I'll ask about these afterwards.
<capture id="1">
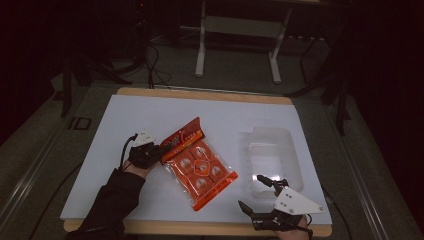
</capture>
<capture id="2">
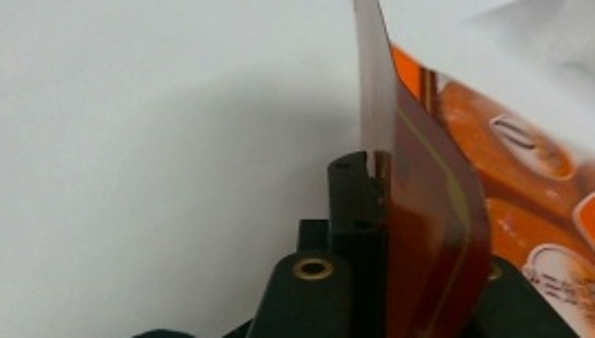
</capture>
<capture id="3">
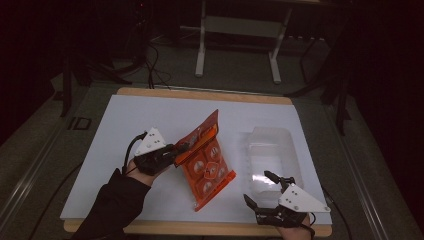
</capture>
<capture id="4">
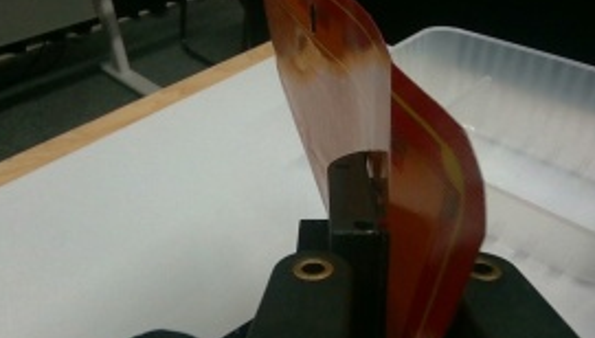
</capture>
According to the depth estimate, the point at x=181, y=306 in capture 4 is 0.318 m from the camera.
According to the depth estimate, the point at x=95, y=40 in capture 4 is 2.221 m from the camera.
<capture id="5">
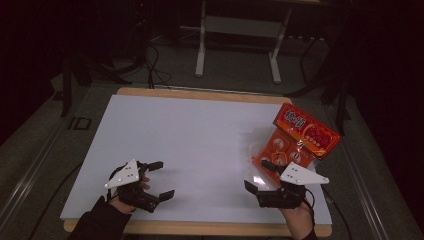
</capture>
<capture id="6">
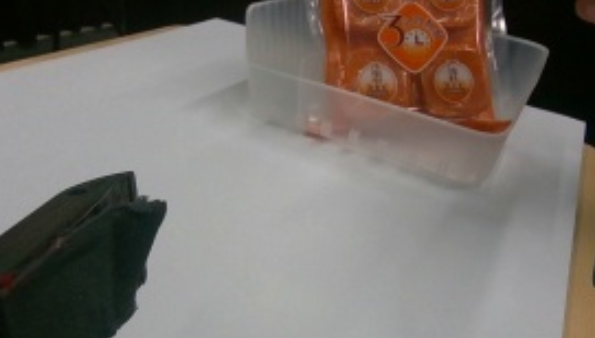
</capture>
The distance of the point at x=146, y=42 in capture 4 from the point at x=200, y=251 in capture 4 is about 2.058 m.
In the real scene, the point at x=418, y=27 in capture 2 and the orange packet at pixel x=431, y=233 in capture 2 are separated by 0.300 m, point to point.
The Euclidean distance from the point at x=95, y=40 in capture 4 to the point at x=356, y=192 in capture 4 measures 2.389 m.
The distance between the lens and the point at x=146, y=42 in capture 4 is 2.215 m.
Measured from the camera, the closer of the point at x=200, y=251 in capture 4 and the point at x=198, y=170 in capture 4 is the point at x=200, y=251 in capture 4.
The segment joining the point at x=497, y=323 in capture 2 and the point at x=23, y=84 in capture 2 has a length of 0.269 m.
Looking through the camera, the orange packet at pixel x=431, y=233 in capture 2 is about 0.066 m away.
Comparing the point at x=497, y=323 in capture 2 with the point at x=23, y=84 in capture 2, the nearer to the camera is the point at x=497, y=323 in capture 2.
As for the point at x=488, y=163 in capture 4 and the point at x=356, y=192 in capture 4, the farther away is the point at x=488, y=163 in capture 4.
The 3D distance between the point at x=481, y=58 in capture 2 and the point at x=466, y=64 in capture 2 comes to 0.016 m.
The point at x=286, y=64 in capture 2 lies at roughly 0.291 m from the camera.
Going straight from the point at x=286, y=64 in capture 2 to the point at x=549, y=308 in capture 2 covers 0.246 m.
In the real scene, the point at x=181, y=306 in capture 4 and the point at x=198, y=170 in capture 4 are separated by 0.144 m, point to point.
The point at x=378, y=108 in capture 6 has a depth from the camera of 0.359 m.
